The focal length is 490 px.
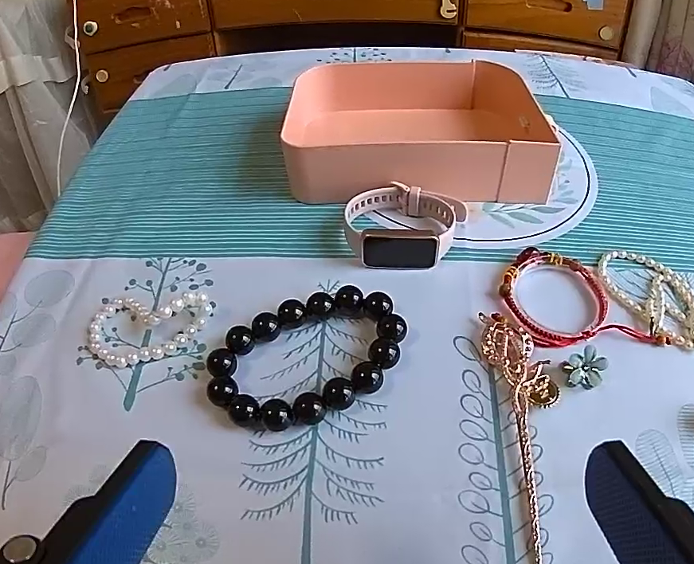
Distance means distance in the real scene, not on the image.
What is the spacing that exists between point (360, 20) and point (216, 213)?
718 millimetres

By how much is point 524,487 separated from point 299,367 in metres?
0.12

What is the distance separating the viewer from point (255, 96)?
0.44 meters

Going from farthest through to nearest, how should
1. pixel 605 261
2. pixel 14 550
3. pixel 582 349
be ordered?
pixel 605 261 → pixel 582 349 → pixel 14 550

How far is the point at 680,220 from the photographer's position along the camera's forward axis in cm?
30.0

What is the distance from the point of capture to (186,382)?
0.786ft

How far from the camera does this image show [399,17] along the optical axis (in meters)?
0.85

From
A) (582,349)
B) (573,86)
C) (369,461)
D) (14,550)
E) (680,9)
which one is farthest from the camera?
(680,9)

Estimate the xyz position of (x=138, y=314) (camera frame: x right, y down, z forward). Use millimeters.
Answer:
(-120, 17, 263)

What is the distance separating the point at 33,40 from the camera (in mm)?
871

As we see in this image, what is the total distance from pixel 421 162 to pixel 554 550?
229 mm

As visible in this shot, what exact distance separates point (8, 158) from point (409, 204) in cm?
120.4

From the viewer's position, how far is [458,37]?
0.87m

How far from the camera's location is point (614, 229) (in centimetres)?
29.6

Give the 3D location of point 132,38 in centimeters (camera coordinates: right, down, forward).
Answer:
(-47.1, -53.3, 90.2)

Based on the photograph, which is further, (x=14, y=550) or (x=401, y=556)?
(x=401, y=556)

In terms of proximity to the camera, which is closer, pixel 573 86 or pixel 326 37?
pixel 573 86

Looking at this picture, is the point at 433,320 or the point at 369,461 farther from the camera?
the point at 433,320

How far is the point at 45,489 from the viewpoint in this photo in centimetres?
20.0

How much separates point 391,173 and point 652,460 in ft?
0.74

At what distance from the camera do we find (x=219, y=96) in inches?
17.60

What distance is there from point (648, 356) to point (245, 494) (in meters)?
0.22

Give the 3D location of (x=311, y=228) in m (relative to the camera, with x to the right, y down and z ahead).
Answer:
(-0.023, -0.034, 0.310)
